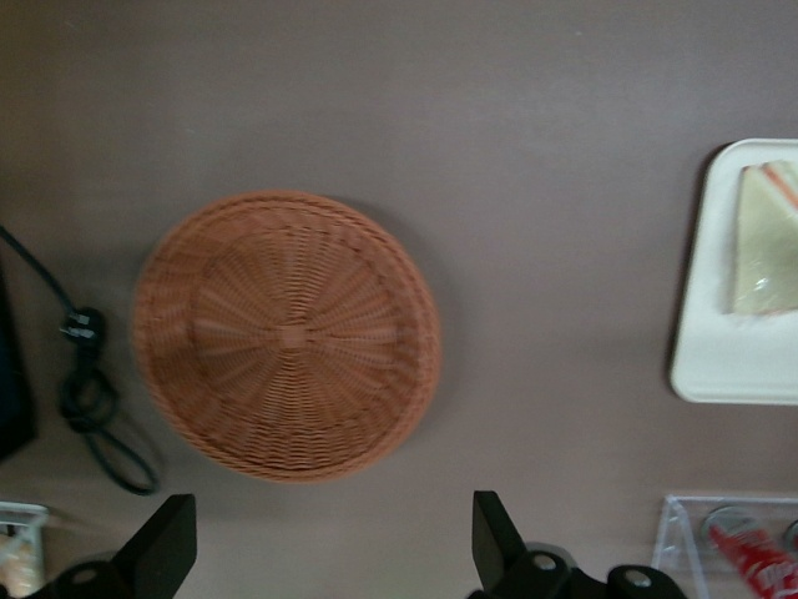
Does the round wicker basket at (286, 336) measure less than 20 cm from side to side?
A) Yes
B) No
B
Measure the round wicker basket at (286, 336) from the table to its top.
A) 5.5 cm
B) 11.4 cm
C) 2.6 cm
A
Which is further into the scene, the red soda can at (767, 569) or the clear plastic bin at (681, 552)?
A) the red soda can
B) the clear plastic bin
B
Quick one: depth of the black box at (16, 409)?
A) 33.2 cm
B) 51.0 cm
B
